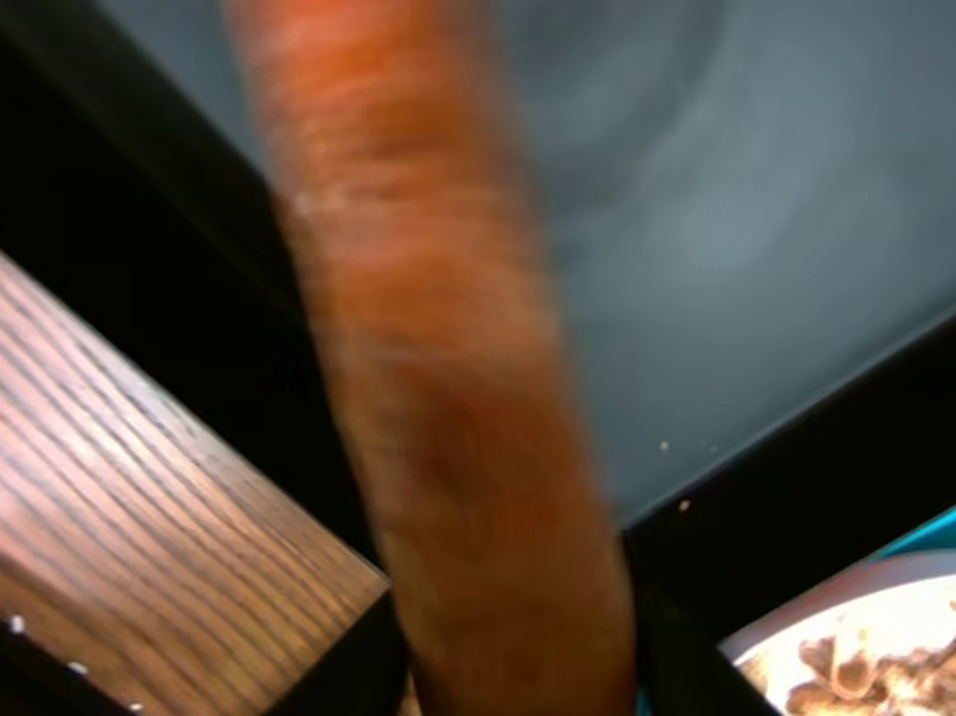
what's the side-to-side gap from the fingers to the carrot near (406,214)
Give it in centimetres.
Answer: Left: 1.2 centimetres.
